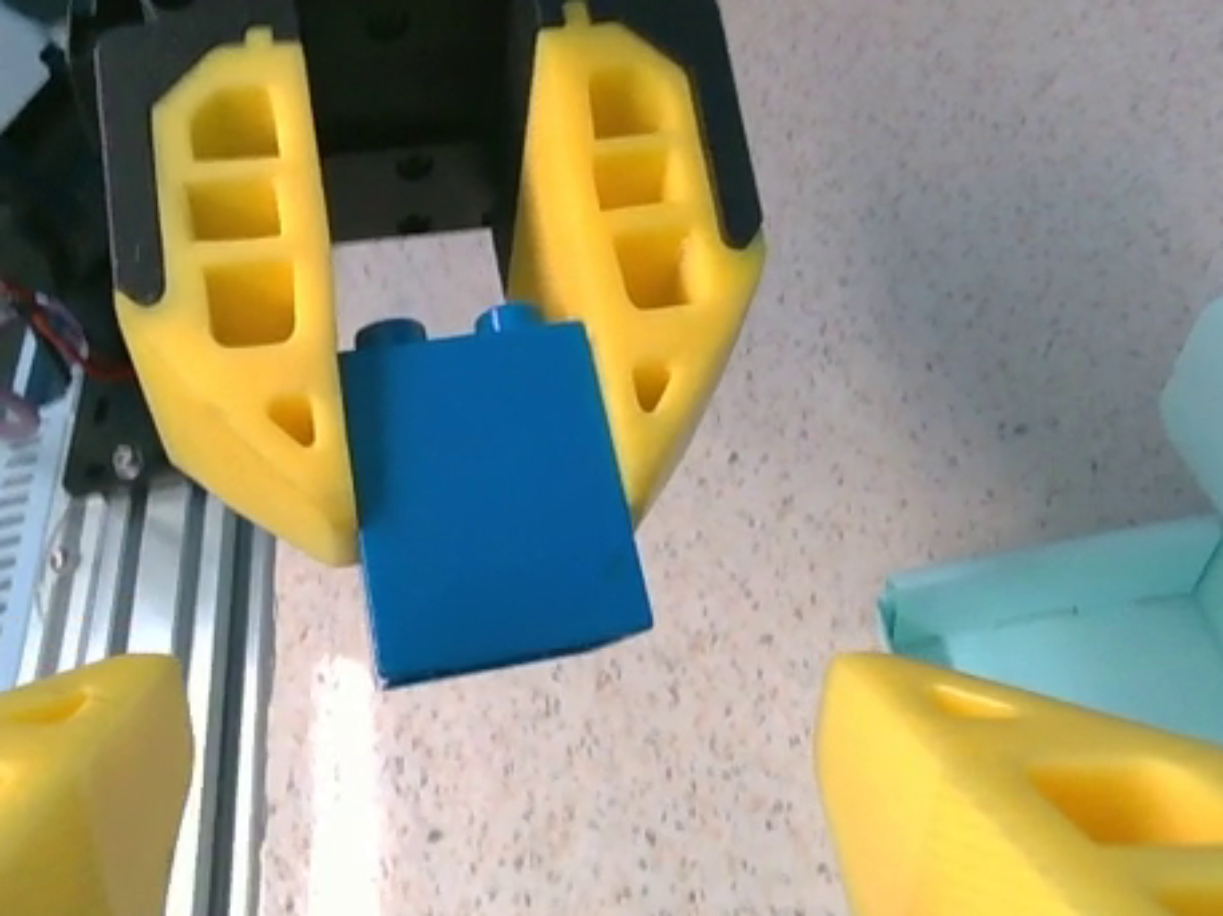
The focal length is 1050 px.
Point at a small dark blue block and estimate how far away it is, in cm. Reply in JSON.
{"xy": [501, 561], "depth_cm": 11.9}
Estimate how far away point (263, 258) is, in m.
0.124
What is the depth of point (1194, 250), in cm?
41.5
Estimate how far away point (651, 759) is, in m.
0.350
